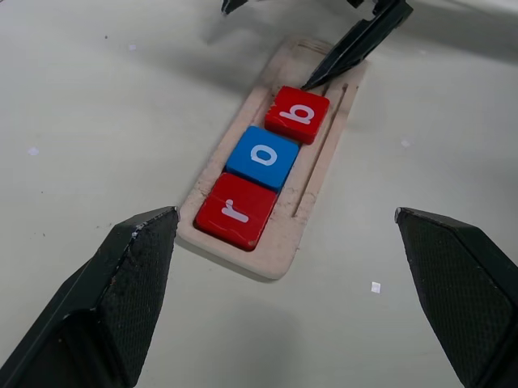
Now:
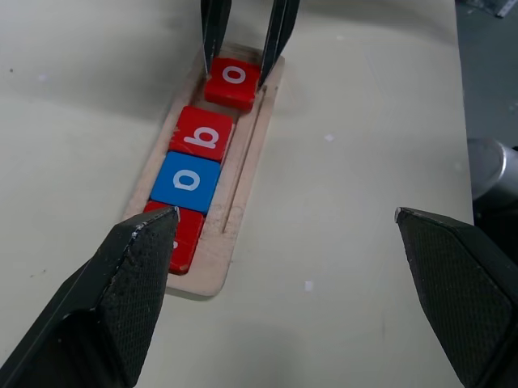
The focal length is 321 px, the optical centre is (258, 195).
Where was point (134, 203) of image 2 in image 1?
[208, 173]
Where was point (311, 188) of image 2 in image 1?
[385, 189]
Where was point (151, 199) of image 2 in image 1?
[226, 170]
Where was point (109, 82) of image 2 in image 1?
[194, 56]
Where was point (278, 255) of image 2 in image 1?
[347, 250]
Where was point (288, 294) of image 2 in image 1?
[355, 292]
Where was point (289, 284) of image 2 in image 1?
[356, 282]
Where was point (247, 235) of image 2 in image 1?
[317, 224]
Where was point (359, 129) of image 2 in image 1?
[437, 141]
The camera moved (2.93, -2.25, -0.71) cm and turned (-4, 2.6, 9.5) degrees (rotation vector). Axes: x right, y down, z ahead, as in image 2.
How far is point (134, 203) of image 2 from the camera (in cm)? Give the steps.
Match in image 1: (208, 173)
Lens distortion: small
Corrected for the turn = (208, 173) rotated by (4, -2.6, -9.5) degrees = (188, 160)
Parallax in x = 188 − 134 = 54 px
Pixels from centre = 188 − 258 = -70 px
Depth = (focal length × move right − pixels from centre × move ahead) ÷ parallax = (321 × 2.93 − (-70) × (-0.71)) ÷ 54 = (940.53 − 49.7) ÷ 54 = 890.83 ÷ 54 = 16.5 cm
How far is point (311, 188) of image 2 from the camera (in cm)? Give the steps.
Match in image 1: (385, 189)
Lens distortion: small
Corrected for the turn = (385, 189) rotated by (4, -2.6, -9.5) degrees = (365, 147)
Parallax in x = 365 − 311 = 54 px
Pixels from centre = 365 − 258 = 107 px
Depth = (focal length × move right − pixels from centre × move ahead) ÷ parallax = (321 × 2.93 − 107 × (-0.71)) ÷ 54 = (940.53 − (-75.97)) ÷ 54 = 1016.5 ÷ 54 = 18.8 cm
